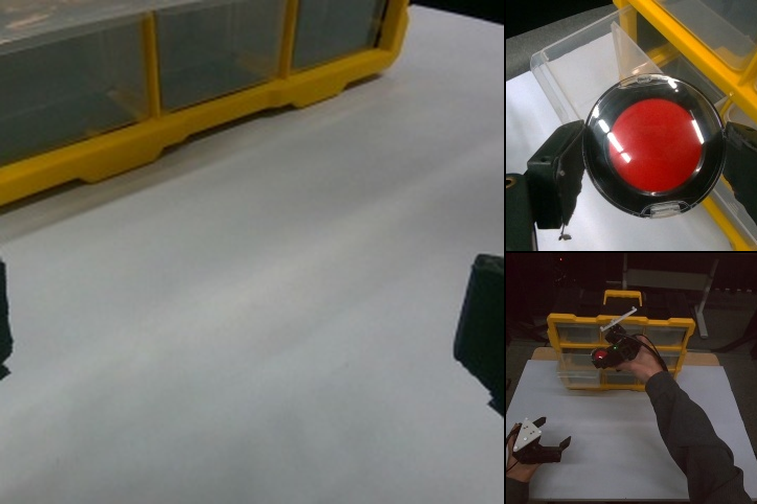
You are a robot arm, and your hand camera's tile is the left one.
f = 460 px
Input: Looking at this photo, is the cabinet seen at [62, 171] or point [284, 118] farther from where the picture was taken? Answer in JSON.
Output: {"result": "point [284, 118]"}
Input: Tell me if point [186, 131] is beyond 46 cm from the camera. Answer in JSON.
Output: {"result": false}
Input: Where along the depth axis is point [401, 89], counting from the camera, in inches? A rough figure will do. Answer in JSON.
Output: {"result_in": 17}
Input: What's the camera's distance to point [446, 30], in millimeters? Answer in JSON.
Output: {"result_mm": 560}
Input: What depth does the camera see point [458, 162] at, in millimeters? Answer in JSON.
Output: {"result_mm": 340}
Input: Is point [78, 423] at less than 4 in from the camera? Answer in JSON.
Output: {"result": false}
